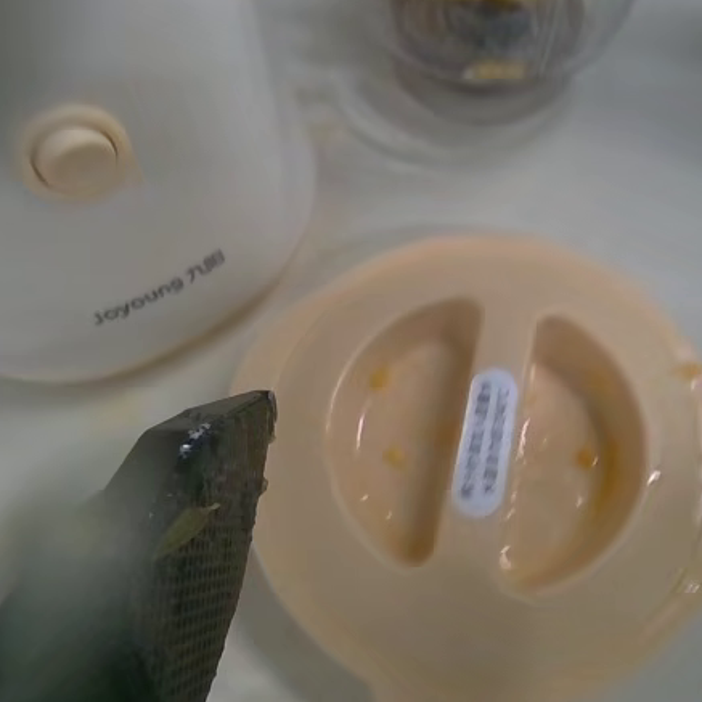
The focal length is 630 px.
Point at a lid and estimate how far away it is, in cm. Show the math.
Pixel: (492, 474)
Endpoints: (377, 258), (594, 692)
Span in the image = sqrt((594 - 377)^2 + (692 - 258)^2) = 485 px
True span: about 12.4 cm
Depth = focal length * true span / span in the image = 630 * 12.4 / 485 = 16.1 cm
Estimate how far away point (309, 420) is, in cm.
15.9
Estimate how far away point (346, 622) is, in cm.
13.9
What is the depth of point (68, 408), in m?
0.187
